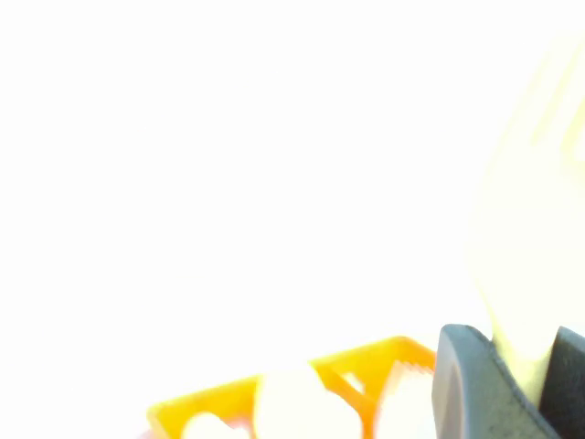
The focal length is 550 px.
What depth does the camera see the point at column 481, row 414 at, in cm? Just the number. 7.9
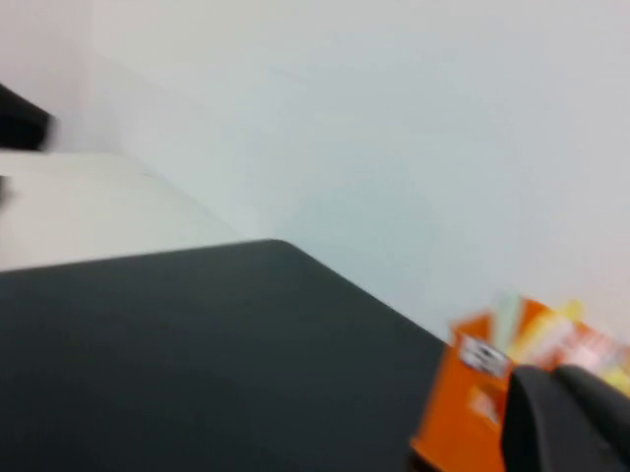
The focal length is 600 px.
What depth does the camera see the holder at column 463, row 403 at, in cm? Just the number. 49.4
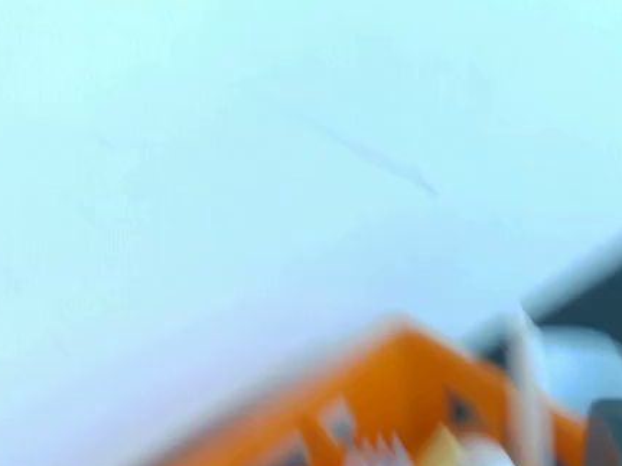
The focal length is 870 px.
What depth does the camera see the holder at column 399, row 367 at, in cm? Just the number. 43.9
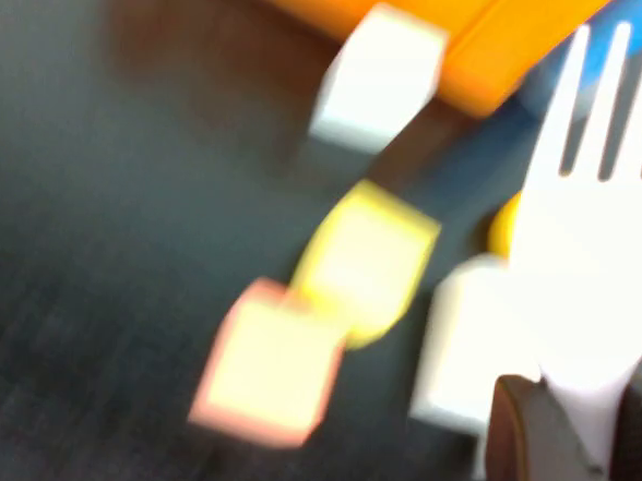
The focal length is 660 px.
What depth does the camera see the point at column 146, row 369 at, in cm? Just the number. 24.9
